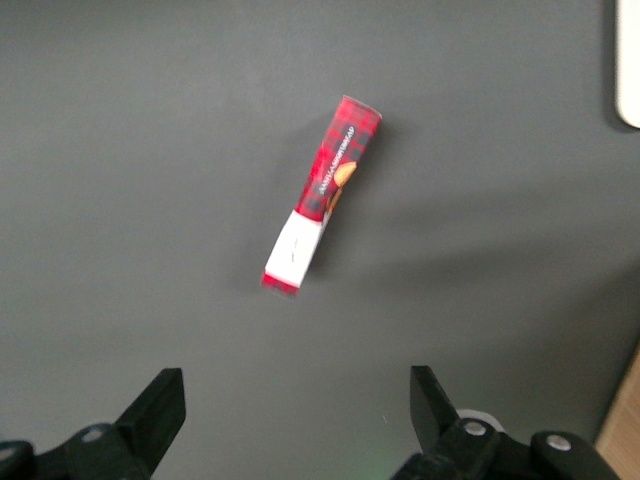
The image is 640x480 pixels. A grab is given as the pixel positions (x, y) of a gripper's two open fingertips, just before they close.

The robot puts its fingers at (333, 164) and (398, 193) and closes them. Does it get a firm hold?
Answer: No

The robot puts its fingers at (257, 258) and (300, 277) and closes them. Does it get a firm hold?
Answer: No

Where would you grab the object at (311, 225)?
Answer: [[293, 189], [341, 212]]

